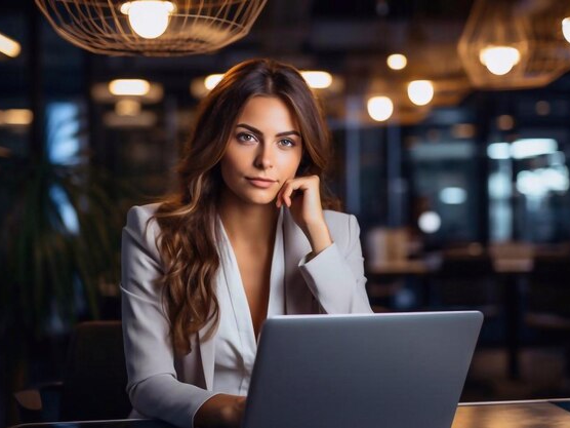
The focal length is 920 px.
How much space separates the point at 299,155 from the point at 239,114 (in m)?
0.19

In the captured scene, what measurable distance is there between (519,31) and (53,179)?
4.33 meters

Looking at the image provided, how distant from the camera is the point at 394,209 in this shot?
10587mm

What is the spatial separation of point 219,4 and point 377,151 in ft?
26.5

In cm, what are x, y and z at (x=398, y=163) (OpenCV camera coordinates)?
(132, -59, 1073)

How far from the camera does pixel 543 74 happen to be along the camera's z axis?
286 inches

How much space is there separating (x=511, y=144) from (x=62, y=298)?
7.21 meters

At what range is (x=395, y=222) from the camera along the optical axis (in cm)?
1056

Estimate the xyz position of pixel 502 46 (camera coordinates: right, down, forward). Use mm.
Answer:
(1583, -1214, 6683)

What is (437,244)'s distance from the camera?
1048 cm

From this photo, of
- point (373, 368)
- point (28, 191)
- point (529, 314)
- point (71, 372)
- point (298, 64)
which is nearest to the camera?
point (373, 368)

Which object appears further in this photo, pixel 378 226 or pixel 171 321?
pixel 378 226

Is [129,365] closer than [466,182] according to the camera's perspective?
Yes

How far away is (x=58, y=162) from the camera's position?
182 inches

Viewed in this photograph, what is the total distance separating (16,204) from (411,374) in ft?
10.6

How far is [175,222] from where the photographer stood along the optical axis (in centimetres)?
239

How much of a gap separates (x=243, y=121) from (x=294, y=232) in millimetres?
351

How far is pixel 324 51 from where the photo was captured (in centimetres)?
997

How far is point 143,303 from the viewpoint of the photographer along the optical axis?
225 centimetres

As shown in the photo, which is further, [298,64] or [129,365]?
[298,64]

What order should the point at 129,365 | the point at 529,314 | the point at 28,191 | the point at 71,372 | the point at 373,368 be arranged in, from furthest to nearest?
1. the point at 529,314
2. the point at 28,191
3. the point at 71,372
4. the point at 129,365
5. the point at 373,368

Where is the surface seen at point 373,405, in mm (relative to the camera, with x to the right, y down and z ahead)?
(154, 333, 1595)

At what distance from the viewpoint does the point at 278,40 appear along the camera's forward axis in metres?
9.58
